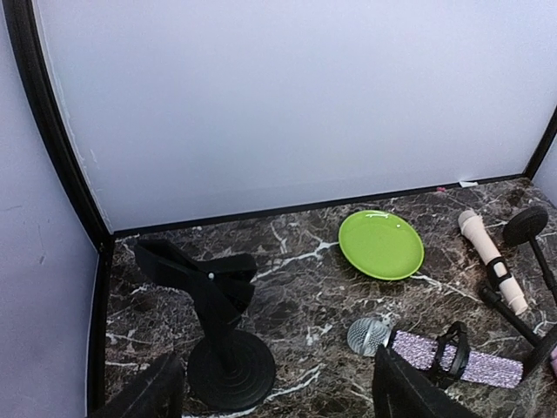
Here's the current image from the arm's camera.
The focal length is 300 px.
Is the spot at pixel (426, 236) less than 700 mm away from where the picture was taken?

Yes.

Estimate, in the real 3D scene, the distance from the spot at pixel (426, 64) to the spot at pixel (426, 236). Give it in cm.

31.0 cm.

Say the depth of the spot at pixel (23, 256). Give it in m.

0.266 m.

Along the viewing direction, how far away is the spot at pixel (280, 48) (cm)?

36.9 cm.

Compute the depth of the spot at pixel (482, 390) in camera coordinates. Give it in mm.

291 mm.

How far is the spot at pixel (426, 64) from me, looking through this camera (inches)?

16.8 in.

